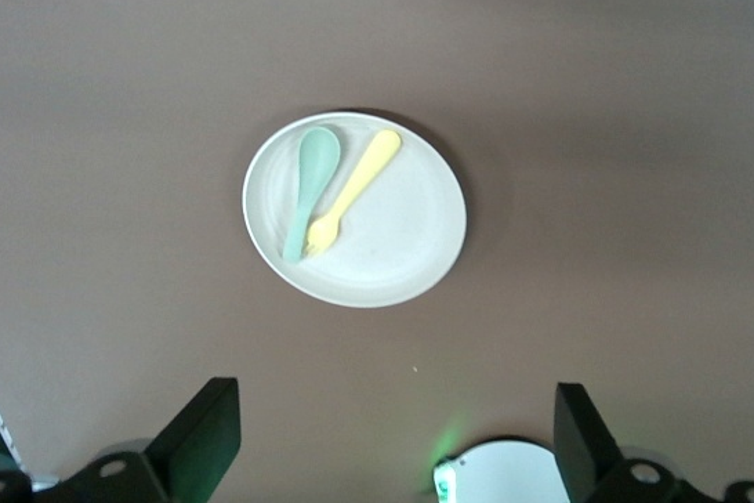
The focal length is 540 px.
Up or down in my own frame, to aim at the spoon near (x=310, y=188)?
up

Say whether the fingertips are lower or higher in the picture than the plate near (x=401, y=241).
lower

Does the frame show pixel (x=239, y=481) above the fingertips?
no

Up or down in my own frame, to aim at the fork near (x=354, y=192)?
up

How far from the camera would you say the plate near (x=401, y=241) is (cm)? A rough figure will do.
51 cm

